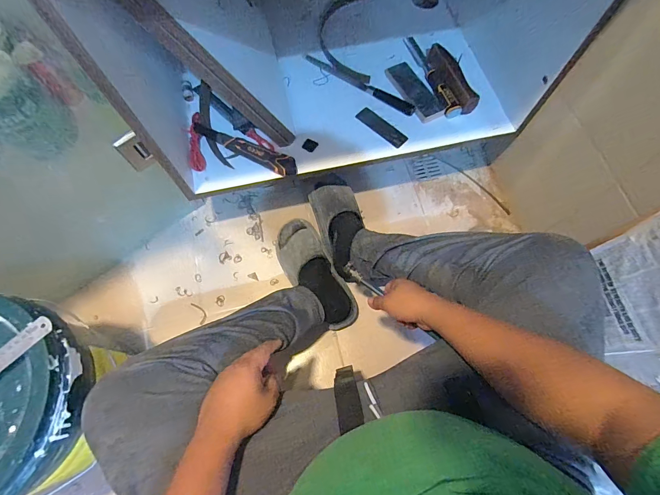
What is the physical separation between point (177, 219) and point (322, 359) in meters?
0.521

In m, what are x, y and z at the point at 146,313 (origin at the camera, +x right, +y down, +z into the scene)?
(-0.435, 0.157, 0.793)

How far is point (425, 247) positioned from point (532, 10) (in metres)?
0.549

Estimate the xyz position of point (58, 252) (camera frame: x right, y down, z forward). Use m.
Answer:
(-0.840, 0.015, 1.035)

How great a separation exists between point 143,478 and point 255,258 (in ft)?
1.695

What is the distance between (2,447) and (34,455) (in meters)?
0.038

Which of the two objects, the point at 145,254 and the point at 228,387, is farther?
the point at 145,254

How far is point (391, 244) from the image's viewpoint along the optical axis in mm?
689

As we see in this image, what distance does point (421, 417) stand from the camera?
0.344 m

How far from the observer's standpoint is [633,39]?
55.1 centimetres

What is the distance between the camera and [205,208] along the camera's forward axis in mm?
902

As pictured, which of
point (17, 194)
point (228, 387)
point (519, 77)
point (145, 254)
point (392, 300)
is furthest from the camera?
point (17, 194)

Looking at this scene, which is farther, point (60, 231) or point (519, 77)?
point (60, 231)

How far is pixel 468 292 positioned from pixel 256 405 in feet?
1.231

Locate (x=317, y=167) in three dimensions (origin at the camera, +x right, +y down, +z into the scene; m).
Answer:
(-0.029, -0.186, 0.783)

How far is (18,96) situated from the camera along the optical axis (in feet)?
2.873

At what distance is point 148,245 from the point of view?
0.862 meters

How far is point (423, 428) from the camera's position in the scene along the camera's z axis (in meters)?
0.321

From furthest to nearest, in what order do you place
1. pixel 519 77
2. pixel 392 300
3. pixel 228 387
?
pixel 519 77 > pixel 392 300 > pixel 228 387

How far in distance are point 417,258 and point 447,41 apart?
25.12 inches

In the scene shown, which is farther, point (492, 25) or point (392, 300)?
point (492, 25)

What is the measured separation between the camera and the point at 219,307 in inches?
31.67

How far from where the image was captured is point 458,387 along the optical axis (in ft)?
1.409
